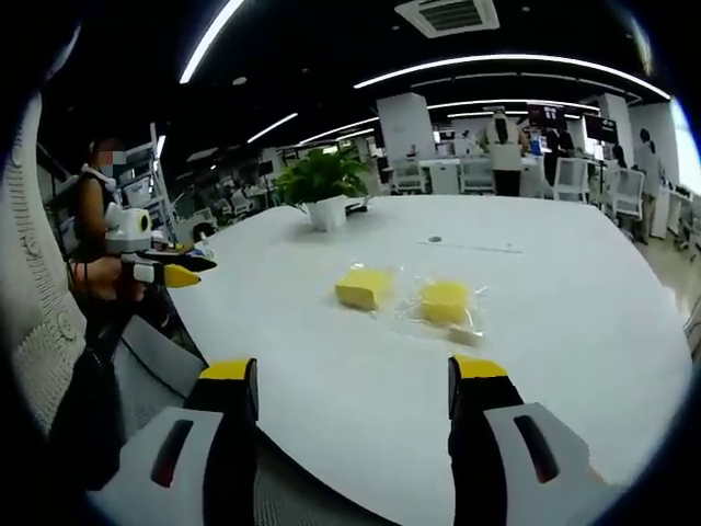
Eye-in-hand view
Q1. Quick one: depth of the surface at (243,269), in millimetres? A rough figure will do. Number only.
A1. 753

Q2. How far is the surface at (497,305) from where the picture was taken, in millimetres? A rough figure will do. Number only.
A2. 334

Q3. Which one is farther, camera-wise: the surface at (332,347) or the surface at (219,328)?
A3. surface at (219,328)

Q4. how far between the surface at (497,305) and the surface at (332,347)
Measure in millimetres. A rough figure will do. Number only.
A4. 286

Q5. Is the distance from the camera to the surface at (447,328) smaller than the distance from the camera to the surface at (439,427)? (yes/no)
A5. No

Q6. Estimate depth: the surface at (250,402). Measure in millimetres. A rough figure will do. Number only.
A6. 73

